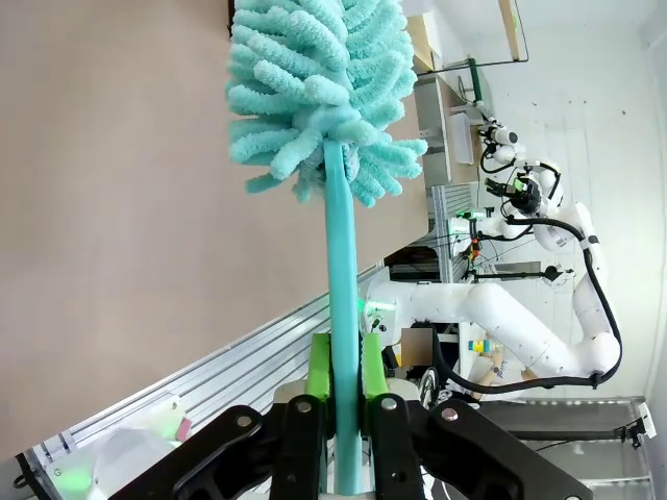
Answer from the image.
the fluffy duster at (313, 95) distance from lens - 117 mm
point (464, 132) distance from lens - 2034 mm
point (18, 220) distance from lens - 223 mm
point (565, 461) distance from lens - 2578 mm
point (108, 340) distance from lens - 296 mm
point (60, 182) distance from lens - 257 mm
